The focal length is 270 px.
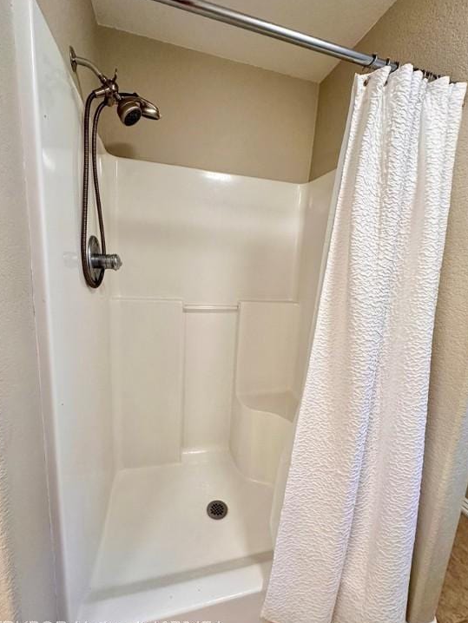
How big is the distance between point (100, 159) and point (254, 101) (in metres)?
0.86

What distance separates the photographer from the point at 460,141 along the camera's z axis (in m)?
0.73

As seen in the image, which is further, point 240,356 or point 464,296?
point 240,356

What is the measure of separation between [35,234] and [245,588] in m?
1.22

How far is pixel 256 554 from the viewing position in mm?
1044

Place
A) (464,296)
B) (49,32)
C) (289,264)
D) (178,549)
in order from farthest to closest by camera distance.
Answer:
(289,264), (178,549), (464,296), (49,32)

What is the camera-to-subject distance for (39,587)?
2.01ft

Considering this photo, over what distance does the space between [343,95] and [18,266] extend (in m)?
1.54

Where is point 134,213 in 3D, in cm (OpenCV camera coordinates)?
(-50, -49, 133)

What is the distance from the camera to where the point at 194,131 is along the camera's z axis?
137 centimetres

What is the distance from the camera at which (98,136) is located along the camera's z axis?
1152 mm

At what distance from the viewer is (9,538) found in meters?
0.48

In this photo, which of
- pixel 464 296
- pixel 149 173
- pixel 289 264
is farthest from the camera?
pixel 289 264

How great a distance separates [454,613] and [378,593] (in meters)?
0.52

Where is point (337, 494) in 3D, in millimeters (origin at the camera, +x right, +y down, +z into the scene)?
(298, 530, 773)

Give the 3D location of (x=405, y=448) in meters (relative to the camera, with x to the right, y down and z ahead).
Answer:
(0.47, 0.38, 0.74)

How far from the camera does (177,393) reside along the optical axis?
4.83ft

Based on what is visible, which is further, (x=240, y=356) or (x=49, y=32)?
(x=240, y=356)

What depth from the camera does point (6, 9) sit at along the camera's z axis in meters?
0.49

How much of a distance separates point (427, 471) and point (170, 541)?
3.28ft

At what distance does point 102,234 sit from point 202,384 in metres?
0.95

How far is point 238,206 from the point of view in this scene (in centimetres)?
145

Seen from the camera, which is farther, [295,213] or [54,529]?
[295,213]
